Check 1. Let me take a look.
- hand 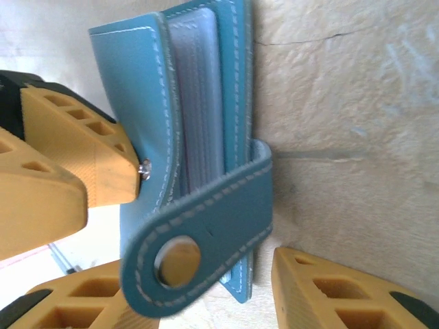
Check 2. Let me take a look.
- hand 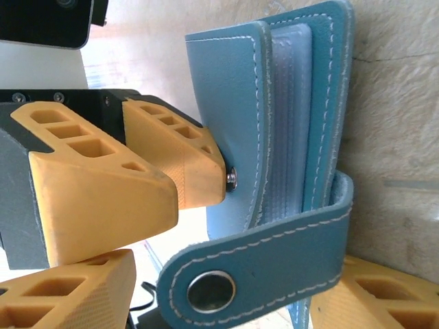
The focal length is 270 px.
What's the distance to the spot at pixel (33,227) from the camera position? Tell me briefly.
About 7.7 cm.

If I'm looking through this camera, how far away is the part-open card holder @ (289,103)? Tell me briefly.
Somewhere near 7.3 cm.

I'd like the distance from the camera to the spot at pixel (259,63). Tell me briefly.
Close to 6.6 cm.

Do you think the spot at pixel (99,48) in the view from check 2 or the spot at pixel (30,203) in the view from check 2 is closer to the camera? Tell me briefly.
The spot at pixel (30,203) in the view from check 2 is in front.

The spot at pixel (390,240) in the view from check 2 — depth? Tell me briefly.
7.2 cm, roughly.

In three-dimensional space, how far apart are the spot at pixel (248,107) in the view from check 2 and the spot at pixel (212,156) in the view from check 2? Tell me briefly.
I'd say 3.1 cm.

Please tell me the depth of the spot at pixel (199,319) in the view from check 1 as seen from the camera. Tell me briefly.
Estimated at 15.1 cm.

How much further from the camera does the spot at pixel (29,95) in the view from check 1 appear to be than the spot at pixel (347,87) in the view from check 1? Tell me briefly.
5.1 cm, approximately.

